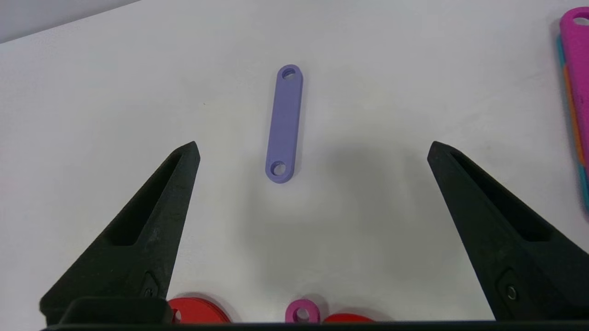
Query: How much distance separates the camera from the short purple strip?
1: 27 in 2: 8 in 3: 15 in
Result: 2: 8 in
